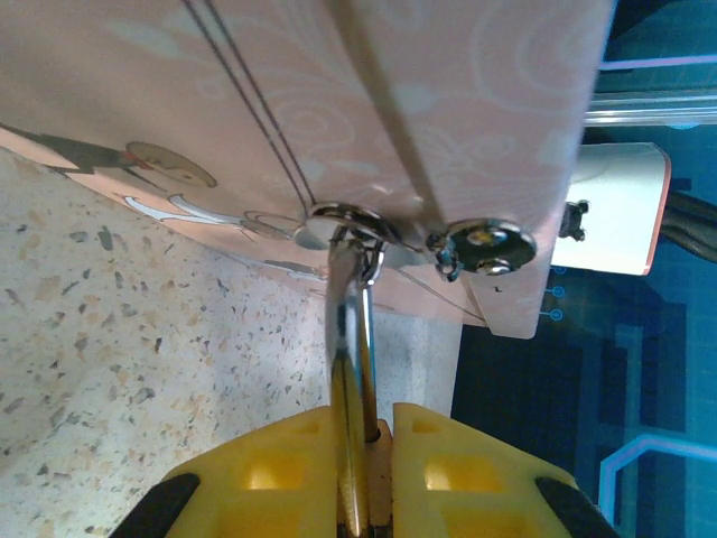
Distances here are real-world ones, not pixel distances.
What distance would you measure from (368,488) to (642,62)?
2.518 ft

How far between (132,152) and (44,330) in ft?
0.133

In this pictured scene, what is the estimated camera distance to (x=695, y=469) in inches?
21.83

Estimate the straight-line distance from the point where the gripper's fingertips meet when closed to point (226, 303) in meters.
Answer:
0.059

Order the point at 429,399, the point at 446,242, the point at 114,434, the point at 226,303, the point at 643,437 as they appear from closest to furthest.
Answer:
the point at 446,242 < the point at 114,434 < the point at 226,303 < the point at 429,399 < the point at 643,437

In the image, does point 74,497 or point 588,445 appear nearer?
point 74,497

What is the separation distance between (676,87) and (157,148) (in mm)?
830

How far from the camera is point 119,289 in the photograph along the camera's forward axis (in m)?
0.094

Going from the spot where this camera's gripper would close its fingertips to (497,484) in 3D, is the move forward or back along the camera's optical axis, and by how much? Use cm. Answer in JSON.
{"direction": "back", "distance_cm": 2.7}

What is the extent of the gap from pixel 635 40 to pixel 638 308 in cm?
37.5

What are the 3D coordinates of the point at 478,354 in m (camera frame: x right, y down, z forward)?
(0.188, 0.135, 0.680)

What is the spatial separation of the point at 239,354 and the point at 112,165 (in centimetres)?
7.9

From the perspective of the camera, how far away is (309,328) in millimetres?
180

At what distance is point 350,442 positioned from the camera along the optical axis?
0.221 ft

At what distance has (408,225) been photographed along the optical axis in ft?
0.231

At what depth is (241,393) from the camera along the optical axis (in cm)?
14.0

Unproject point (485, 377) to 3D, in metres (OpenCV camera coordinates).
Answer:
(0.195, 0.167, 0.667)

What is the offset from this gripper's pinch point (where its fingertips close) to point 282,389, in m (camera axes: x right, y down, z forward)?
(-0.030, 0.011, 0.071)

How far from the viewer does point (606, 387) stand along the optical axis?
2.003ft

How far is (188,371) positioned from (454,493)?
0.270 ft

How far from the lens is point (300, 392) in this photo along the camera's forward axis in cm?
17.8

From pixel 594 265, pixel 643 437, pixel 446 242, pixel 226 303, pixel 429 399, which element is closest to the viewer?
pixel 446 242

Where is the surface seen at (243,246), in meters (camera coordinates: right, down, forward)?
(-0.029, -0.006, 0.109)

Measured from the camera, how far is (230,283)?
0.129m

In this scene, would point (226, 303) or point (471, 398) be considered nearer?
point (226, 303)

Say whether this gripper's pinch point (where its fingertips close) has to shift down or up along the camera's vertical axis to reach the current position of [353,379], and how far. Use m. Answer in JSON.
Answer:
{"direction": "up", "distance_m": 0.017}

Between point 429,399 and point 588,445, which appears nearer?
point 429,399
